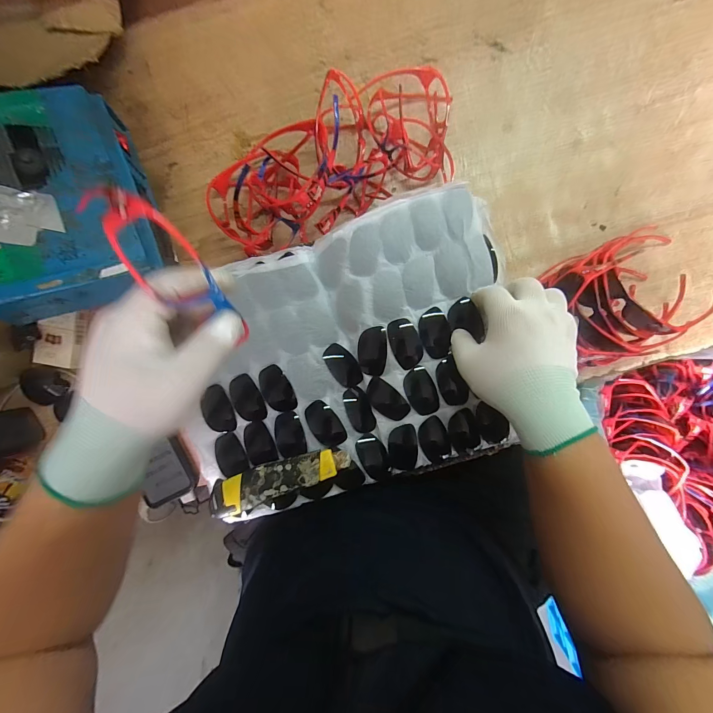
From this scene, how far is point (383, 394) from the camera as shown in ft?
1.319

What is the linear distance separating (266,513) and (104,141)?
1.602 ft

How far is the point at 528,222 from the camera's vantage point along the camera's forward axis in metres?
0.467

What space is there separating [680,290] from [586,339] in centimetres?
15.3

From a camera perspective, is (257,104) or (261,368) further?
(257,104)

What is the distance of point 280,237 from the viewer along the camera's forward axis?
1.613 ft

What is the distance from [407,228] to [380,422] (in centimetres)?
21.7

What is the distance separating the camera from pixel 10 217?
0.370 metres

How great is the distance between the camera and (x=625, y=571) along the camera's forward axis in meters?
0.263

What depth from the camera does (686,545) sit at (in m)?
0.554

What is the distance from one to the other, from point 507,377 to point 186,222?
48.1 cm

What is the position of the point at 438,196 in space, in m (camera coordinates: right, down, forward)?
(0.087, -0.169, 0.352)

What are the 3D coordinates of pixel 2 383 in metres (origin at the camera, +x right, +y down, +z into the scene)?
(-0.523, 0.040, 0.491)

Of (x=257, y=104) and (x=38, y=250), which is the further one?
(x=257, y=104)

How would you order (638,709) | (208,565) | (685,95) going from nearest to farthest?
(638,709)
(685,95)
(208,565)

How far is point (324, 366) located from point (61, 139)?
0.412 m

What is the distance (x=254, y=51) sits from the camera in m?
0.472

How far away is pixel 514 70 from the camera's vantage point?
1.518ft

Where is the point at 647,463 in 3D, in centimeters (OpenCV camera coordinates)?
(52.7, 19.4, 60.2)

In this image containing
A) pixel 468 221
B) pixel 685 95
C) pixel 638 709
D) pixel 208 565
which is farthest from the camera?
pixel 208 565

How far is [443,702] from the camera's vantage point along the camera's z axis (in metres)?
0.220

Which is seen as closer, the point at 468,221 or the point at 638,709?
the point at 638,709

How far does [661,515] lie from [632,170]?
1.818 feet
